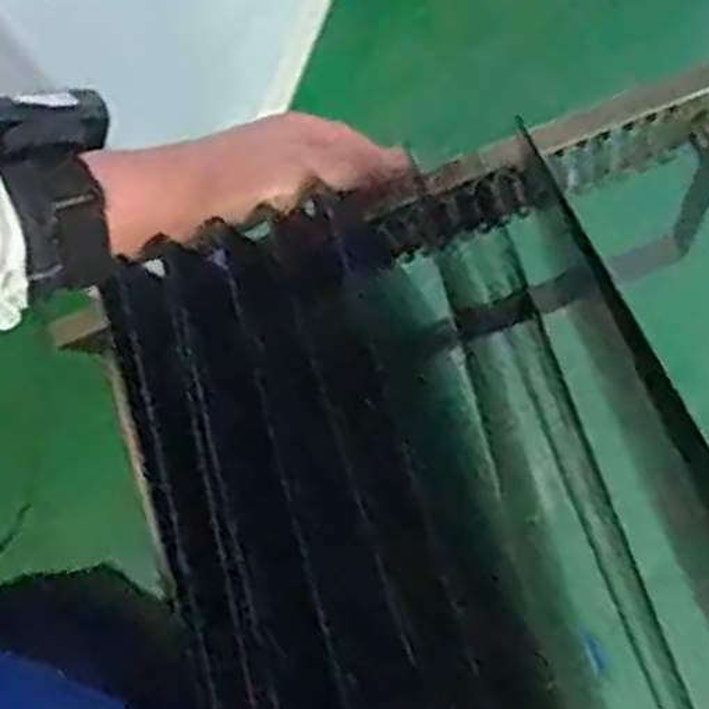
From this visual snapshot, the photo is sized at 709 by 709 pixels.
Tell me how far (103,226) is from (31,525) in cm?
34.4

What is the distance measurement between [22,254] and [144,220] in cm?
6.2

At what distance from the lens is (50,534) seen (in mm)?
724

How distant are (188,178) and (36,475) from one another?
0.338 m

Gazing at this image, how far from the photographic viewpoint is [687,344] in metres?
1.371

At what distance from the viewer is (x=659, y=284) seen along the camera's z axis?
4.498 ft

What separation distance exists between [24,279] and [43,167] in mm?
52

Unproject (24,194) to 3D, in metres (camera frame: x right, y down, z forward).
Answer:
(-0.142, -0.070, 0.446)

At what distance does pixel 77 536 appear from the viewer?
72.6cm

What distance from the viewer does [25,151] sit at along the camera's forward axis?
1.509ft

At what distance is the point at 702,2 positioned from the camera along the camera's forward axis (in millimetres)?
1565

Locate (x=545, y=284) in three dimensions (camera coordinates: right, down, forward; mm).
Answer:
(139, -51, 739)

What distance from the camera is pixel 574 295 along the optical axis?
76.2 cm

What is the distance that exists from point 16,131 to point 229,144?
0.094m

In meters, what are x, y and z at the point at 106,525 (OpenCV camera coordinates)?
(-0.170, 0.117, 0.732)

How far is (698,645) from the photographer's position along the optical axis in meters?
0.734

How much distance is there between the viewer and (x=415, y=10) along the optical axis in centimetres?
166.9

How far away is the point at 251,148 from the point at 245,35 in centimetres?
61.0
